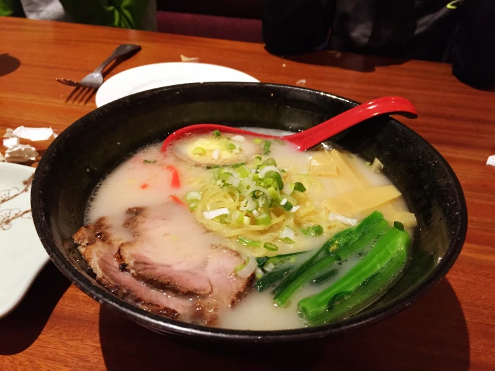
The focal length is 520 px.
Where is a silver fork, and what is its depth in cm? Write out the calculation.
Pixel: (97, 73)
Endpoints: (69, 86), (138, 45)
Size in the image = √((138 − 69)² + (86 − 45)²) = 80 px
Physical size ≈ 6.8 cm
Depth = focal length × physical size ÷ size in the image = 520 × 6.8 ÷ 80 = 44.2 cm
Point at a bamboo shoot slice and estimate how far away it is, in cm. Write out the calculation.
Pixel: (361, 200)
Endpoints: (326, 207), (400, 192)
Size in the image = √((400 − 326)² + (207 − 192)²) = 76 px
Physical size ≈ 4.0 cm
Depth = focal length × physical size ÷ size in the image = 520 × 4.0 ÷ 76 = 27.4 cm
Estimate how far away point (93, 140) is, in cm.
27.6
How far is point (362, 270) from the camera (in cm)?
23.6
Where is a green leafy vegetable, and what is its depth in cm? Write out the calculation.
Pixel: (331, 249)
Endpoints: (274, 297), (382, 218)
Size in the image = √((382 − 274)² + (297 − 218)²) = 134 px
Physical size ≈ 6.5 cm
Depth = focal length × physical size ÷ size in the image = 520 × 6.5 ÷ 134 = 25.2 cm
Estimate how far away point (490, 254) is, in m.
0.292
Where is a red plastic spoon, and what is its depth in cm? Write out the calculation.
Pixel: (316, 130)
Endpoints: (161, 146), (414, 110)
Size in the image = √((414 − 161)² + (146 − 110)²) = 256 px
Physical size ≈ 14.8 cm
Depth = focal length × physical size ÷ size in the image = 520 × 14.8 ÷ 256 = 30.1 cm
